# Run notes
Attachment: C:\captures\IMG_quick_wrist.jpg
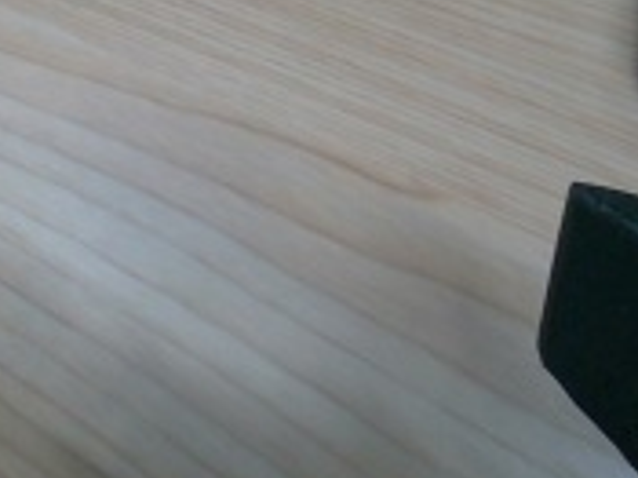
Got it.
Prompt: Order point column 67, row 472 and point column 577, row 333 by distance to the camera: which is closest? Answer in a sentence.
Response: Point column 577, row 333 is closer.

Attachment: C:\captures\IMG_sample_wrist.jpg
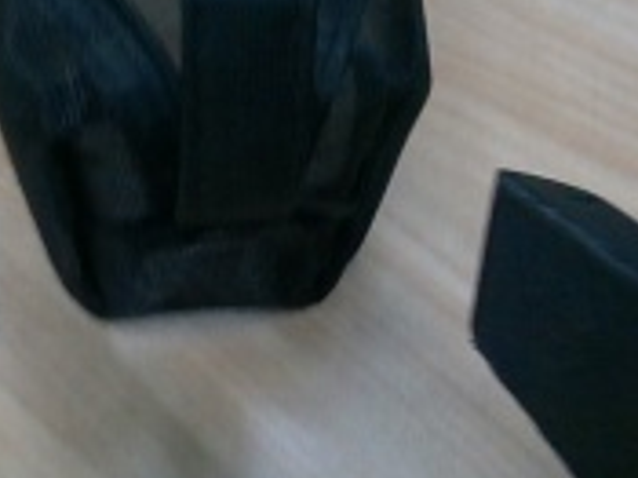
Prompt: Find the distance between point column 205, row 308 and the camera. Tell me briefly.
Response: 16.6 centimetres from the camera.

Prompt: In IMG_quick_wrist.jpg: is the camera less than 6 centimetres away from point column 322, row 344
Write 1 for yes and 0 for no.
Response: 0

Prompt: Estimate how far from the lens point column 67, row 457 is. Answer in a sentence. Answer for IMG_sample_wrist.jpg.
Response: I'd say 14.6 centimetres.

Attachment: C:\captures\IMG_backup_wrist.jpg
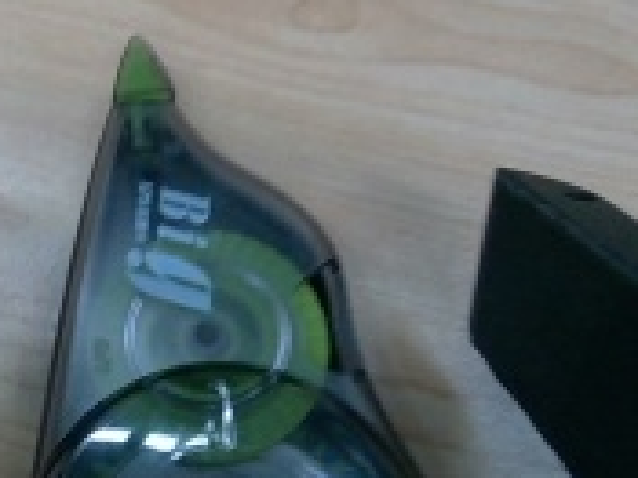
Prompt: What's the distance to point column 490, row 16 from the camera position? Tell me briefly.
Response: Estimated at 15.4 centimetres.

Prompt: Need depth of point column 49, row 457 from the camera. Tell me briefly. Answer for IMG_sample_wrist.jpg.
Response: Roughly 14.5 centimetres.

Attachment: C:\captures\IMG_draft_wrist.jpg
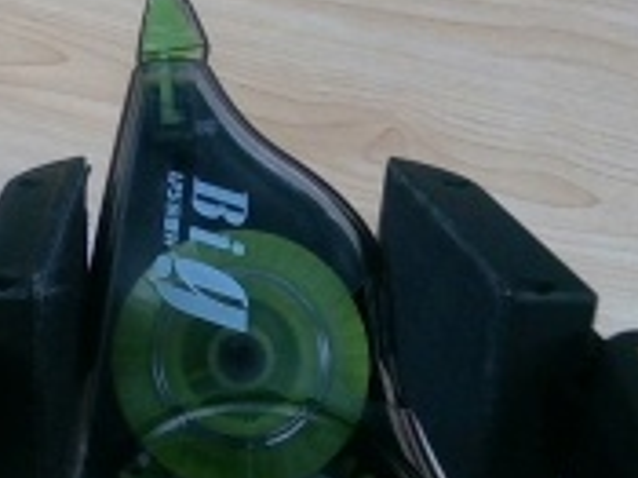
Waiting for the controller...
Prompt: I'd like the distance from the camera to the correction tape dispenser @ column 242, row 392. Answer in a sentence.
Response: It's about 7.7 centimetres away.

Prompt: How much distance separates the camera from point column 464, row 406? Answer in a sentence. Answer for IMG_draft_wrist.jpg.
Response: The depth is 8.3 centimetres.

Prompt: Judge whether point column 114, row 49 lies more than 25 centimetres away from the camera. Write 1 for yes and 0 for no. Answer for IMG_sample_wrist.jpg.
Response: 0

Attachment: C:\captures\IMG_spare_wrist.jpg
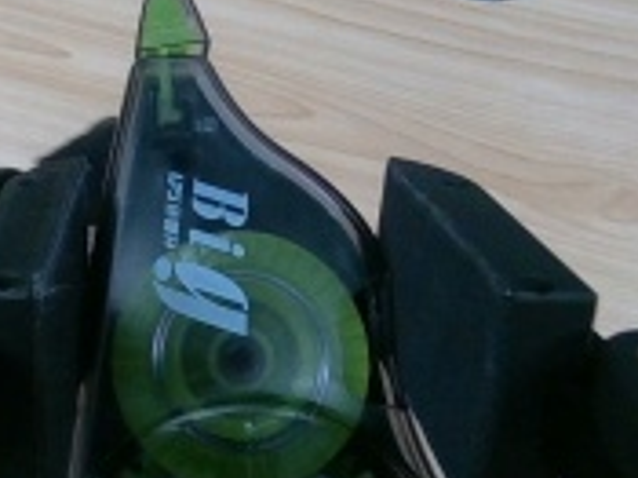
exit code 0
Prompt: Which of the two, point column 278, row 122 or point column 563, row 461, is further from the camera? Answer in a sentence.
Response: Point column 278, row 122 is deeper.

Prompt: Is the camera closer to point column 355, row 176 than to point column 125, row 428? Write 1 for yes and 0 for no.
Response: 0

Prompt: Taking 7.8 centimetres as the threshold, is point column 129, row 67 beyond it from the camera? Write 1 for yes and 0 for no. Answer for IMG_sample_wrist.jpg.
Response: 1

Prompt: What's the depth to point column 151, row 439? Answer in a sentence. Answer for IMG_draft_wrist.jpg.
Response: Its depth is about 7.5 centimetres.

